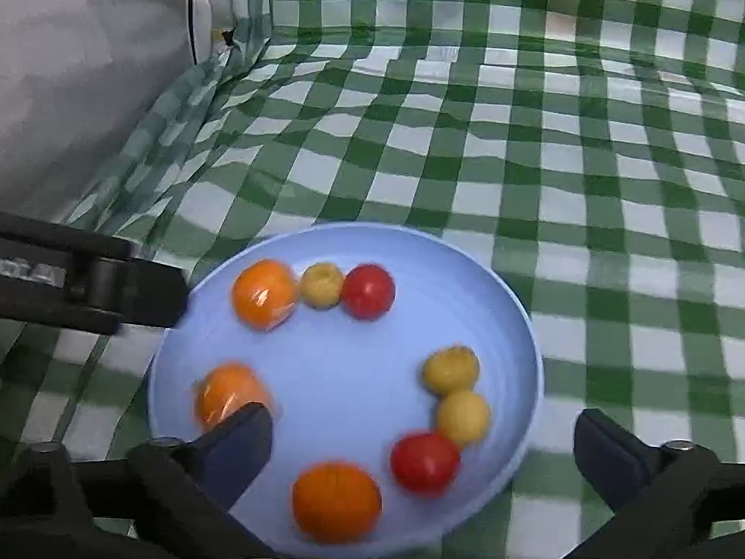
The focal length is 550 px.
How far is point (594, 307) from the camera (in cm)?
31.5
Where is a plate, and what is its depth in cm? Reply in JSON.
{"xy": [340, 377], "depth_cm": 27.9}
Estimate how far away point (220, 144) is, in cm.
40.8
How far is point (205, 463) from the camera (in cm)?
9.9
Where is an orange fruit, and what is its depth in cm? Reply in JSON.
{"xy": [336, 503], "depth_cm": 20.9}
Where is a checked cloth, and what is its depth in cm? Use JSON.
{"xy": [544, 33], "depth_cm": 53.4}
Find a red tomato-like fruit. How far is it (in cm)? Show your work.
Position in the image: (426, 460)
Opposite edges: (396, 443), (452, 481)
Size in the image = √((452 − 396)² + (481 − 443)²) = 68 px
Real size ≈ 3.0 cm
Distance = focal length × real size / size in the image = 550 × 3.0 / 68 = 24.3 cm
